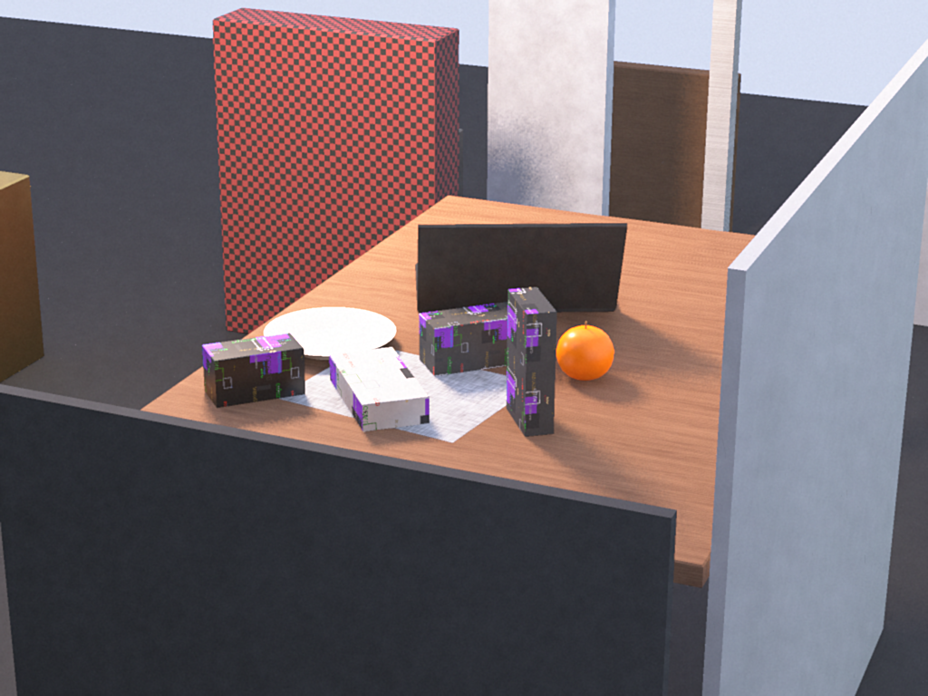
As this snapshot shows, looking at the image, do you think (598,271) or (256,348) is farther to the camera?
(598,271)

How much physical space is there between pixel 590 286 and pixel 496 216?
51.9cm

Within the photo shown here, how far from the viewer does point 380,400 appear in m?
2.482

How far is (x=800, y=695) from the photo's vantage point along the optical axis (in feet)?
8.880

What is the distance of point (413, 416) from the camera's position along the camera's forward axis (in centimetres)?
249.8

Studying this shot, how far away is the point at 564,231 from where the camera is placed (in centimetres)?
275.0

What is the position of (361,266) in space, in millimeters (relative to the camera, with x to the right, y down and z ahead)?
(-167, -131, 3083)

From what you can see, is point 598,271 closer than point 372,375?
No

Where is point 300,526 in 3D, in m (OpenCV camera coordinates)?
(-0.183, 0.200, 2.128)

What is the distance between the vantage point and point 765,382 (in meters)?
2.168

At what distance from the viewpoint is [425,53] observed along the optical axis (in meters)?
4.276

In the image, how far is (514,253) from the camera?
2.784 m

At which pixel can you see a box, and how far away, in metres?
(464, 339), 2.654 metres

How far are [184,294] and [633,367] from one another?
2.511m

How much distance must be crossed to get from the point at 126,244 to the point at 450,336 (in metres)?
2.899

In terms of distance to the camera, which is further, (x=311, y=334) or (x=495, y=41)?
(x=495, y=41)

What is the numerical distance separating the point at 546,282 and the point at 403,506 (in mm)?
842

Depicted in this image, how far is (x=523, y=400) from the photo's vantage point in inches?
96.92
